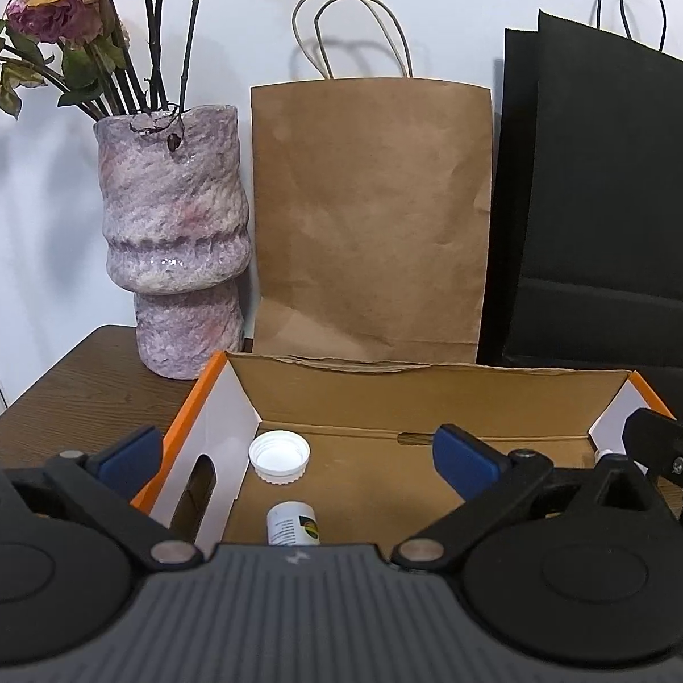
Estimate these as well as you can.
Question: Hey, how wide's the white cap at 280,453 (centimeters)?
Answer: 4.1

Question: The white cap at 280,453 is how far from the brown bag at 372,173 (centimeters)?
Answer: 22.6

